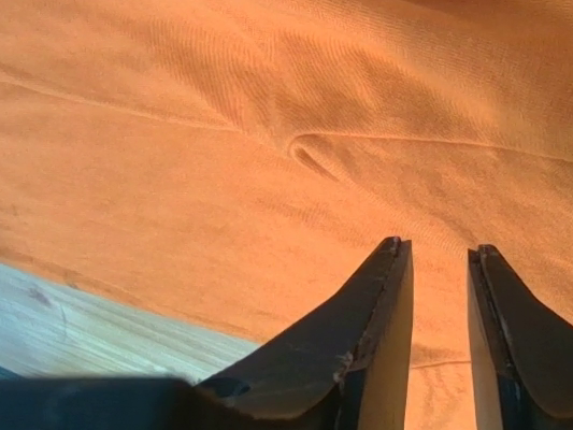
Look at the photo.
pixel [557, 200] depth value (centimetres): 17.2
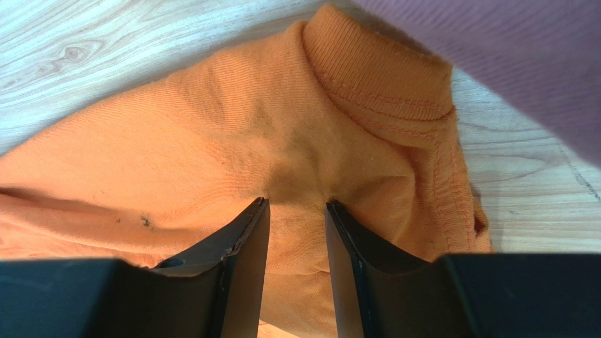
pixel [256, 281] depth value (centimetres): 10.3
